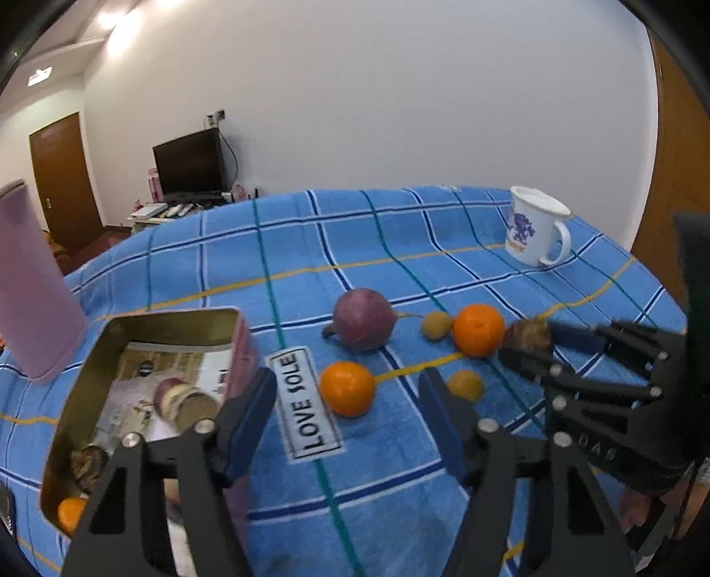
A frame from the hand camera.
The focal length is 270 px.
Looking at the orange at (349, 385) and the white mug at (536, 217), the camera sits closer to the orange.
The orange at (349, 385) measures 4cm across.
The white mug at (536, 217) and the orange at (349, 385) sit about 33cm from each other.
